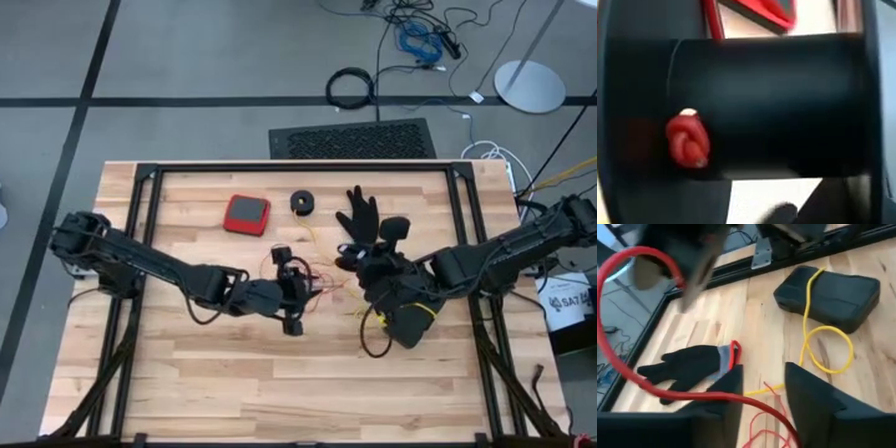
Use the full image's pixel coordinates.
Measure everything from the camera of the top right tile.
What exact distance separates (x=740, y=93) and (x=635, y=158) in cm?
2.7

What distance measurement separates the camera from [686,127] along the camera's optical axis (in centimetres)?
9.2

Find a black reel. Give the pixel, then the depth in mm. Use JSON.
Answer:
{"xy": [764, 105], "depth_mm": 92}

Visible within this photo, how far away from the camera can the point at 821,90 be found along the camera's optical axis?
3.53 inches

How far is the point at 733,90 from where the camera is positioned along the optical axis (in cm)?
9.4

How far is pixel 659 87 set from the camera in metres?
0.09

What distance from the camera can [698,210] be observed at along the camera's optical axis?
0.363ft

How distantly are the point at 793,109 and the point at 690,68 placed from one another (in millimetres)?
26

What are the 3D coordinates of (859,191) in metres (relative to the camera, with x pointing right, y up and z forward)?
(0.023, -0.016, 0.080)

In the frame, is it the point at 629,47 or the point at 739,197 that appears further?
the point at 739,197

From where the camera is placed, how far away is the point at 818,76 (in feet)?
0.30

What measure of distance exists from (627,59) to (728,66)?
0.94 inches

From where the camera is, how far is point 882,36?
2.33 m

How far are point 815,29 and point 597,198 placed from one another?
33.5 centimetres

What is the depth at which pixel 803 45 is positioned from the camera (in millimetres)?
97

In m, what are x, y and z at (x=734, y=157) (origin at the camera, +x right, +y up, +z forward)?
(-0.002, -0.011, 0.097)
